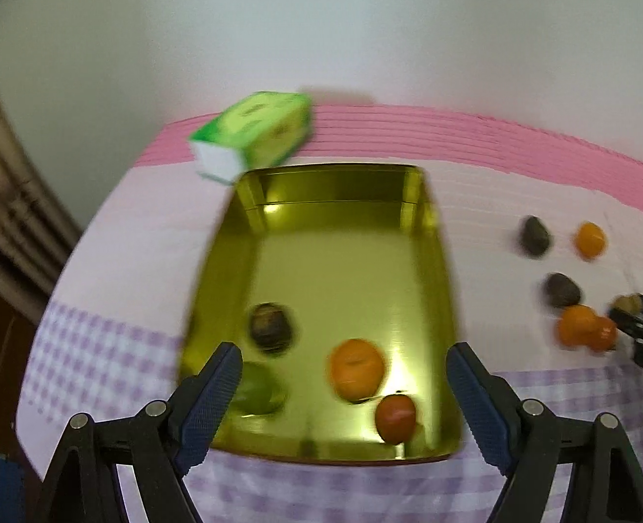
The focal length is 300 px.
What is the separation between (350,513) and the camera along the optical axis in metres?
0.15

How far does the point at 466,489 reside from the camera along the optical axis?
0.469 feet

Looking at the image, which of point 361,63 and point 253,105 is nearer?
point 253,105

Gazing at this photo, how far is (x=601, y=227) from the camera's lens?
250 millimetres

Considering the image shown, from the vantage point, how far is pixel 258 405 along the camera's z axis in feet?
0.58

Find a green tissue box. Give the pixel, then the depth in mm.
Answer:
(258, 136), 298 mm

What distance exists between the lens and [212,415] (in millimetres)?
81

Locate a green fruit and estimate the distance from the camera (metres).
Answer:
(259, 390), 0.177 metres

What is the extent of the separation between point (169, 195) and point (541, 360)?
443mm

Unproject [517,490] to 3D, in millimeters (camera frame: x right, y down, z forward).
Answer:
(39, 48, 39)

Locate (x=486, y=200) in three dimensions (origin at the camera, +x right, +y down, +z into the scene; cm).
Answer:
(17.9, -6.7, 28.9)

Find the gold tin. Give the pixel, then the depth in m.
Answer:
(336, 246), 0.272 m

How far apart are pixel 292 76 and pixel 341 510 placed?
529mm

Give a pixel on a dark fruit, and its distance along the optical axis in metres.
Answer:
(271,327), 0.210 metres

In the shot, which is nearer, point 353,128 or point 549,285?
point 549,285

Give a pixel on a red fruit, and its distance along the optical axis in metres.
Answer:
(396, 418), 0.159 metres

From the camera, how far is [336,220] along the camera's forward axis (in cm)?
28.9

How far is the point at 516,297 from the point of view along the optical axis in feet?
0.73

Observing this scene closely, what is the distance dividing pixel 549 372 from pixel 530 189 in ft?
0.73

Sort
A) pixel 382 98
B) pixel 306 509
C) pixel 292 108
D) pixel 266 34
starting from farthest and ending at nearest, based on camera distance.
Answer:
pixel 382 98 → pixel 266 34 → pixel 292 108 → pixel 306 509

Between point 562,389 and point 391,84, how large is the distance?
1.473 ft

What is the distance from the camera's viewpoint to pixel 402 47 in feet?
1.12
